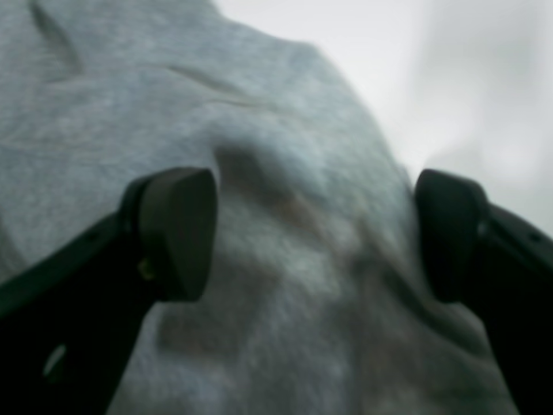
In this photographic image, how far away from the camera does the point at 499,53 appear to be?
0.320 ft

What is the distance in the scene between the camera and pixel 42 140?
0.410 feet

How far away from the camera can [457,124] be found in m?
0.10

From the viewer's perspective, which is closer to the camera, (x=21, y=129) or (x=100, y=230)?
(x=100, y=230)

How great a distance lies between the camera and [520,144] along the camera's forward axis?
92 mm

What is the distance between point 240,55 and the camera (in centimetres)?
11.2

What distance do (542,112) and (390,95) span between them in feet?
0.16

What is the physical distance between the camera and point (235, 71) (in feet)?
0.37

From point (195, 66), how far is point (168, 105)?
0.056 ft

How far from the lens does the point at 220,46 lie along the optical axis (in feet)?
0.38

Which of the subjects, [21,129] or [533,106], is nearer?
[533,106]

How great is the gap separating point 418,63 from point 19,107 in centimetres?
14.8

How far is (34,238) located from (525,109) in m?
0.17

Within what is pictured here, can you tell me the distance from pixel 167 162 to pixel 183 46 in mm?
43

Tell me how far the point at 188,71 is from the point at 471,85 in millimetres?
98

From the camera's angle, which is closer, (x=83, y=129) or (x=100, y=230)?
(x=100, y=230)

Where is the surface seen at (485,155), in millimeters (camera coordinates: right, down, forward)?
(68, -17, 96)

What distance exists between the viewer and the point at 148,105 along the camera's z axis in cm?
11.7

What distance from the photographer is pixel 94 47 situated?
12.6 centimetres

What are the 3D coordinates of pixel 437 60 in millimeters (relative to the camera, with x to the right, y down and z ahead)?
(57, -52, 105)

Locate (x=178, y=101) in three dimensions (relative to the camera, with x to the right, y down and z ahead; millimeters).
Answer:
(-34, -37, 114)
